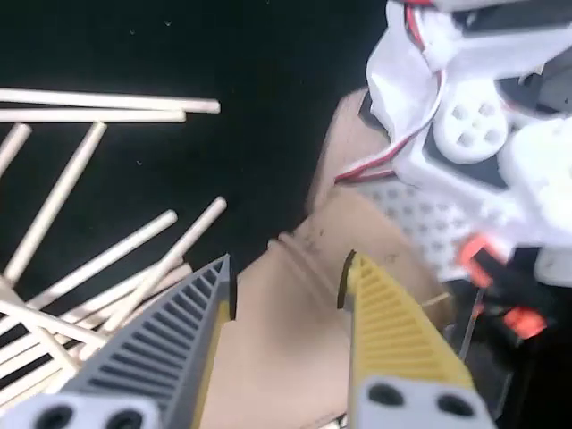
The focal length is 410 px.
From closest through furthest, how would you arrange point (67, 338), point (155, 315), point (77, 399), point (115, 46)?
point (77, 399) < point (155, 315) < point (67, 338) < point (115, 46)

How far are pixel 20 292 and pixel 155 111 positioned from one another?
0.388 ft

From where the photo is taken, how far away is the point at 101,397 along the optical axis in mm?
73

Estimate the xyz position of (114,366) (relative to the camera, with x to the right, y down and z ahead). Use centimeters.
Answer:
(-3.3, 3.2, 8.4)

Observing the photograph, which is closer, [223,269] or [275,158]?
[223,269]

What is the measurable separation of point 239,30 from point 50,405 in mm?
215

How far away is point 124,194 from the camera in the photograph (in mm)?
220

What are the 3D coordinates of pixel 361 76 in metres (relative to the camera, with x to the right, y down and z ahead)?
(0.049, -0.075, 0.231)

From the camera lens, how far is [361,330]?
3.88 inches

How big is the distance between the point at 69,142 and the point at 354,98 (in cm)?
15.9

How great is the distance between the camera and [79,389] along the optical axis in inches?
3.04

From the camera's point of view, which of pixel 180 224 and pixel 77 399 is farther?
pixel 180 224

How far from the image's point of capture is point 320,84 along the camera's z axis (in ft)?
0.756

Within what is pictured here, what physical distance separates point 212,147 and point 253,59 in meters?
0.057

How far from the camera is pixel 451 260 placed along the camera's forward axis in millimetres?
212

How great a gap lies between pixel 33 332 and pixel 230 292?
0.143 metres

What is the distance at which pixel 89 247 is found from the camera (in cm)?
21.5

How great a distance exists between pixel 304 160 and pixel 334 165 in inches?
0.66

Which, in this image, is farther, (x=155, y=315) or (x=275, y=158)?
(x=275, y=158)

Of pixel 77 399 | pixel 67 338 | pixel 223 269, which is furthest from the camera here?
pixel 67 338

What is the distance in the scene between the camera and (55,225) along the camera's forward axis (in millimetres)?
217

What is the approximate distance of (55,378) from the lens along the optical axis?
0.663 feet

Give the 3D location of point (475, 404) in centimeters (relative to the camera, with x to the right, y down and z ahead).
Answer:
(3.6, 3.5, 7.4)
